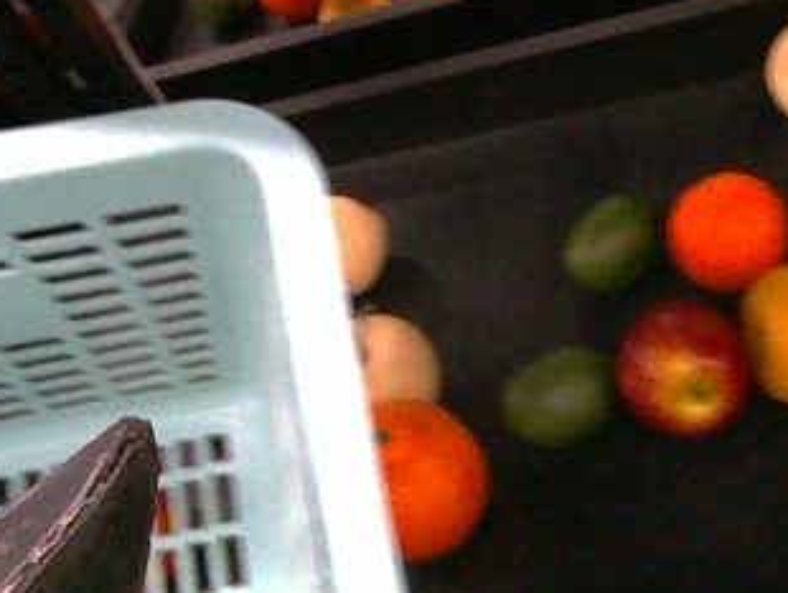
> need width of the red apple seen at (679, 370)
A rough figure will do.
78 mm
